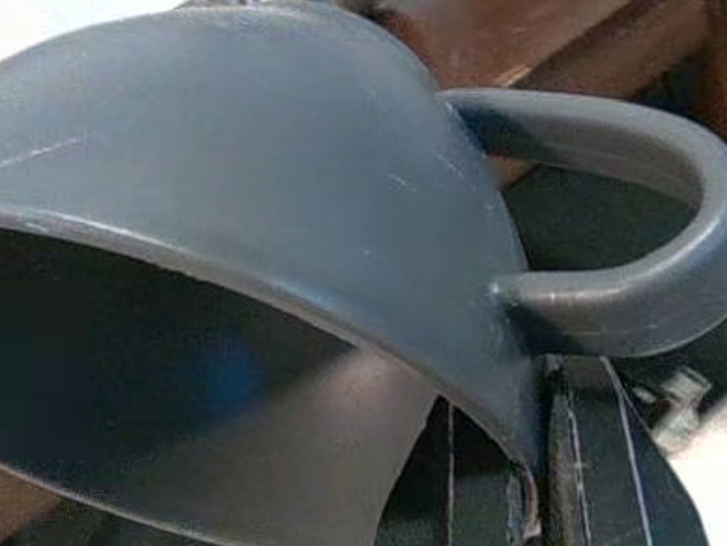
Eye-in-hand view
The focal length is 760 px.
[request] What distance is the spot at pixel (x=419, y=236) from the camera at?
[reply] approx. 3.1in
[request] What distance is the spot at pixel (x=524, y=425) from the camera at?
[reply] approx. 3.1in
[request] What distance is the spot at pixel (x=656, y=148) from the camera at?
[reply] approx. 3.5in
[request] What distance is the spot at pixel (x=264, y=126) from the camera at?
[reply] approx. 3.1in
